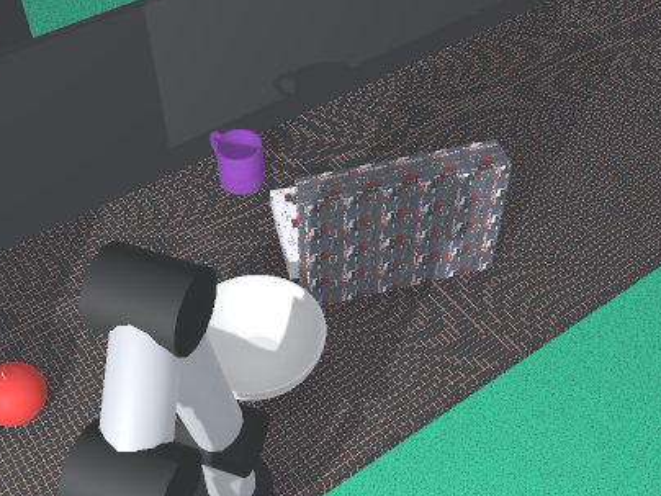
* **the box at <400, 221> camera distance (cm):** 122
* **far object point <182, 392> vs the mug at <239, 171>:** mug at <239, 171>
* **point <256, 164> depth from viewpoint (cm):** 143
